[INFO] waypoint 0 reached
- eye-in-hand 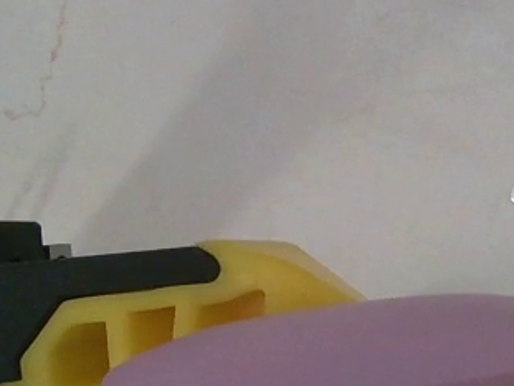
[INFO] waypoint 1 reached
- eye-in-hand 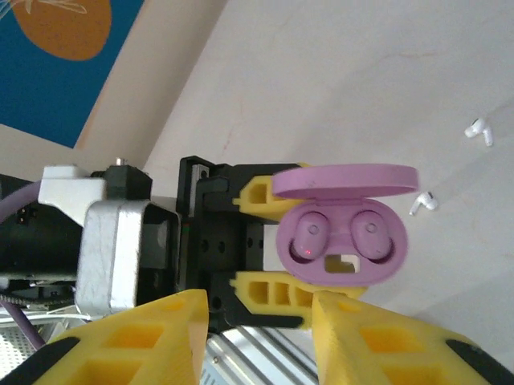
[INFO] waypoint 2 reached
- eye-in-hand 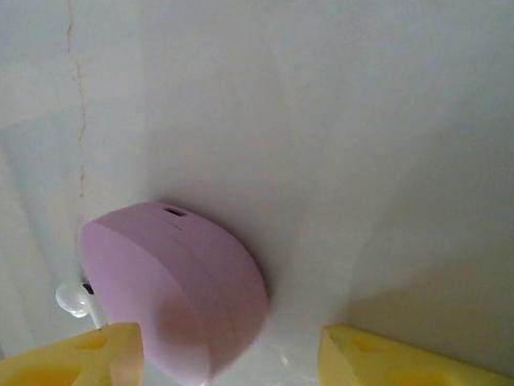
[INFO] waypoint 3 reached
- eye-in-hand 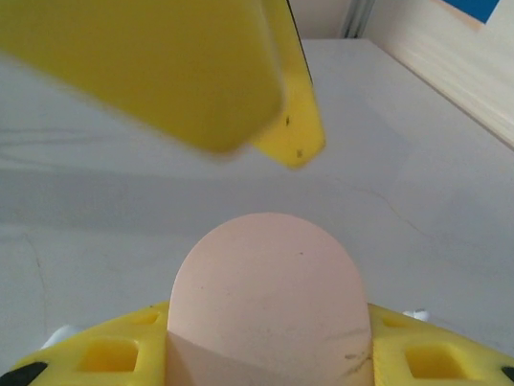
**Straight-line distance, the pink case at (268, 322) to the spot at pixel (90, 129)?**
16.8 inches.

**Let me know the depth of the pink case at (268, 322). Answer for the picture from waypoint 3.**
2.8 inches.

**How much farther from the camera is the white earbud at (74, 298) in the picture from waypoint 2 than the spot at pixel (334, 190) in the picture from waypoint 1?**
3.0 inches.

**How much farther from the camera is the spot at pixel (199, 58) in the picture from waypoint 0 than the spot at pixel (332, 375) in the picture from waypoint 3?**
13.8 inches.

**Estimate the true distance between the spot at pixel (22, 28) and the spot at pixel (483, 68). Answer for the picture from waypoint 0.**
13.2 inches.

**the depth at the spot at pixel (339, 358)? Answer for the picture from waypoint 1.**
2.6 inches.

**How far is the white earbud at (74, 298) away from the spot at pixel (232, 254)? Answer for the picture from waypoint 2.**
5.4 inches.

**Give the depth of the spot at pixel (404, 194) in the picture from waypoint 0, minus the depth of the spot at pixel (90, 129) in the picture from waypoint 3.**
-3.9 inches.

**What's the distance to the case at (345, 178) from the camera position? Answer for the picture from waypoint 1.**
4.5 inches.

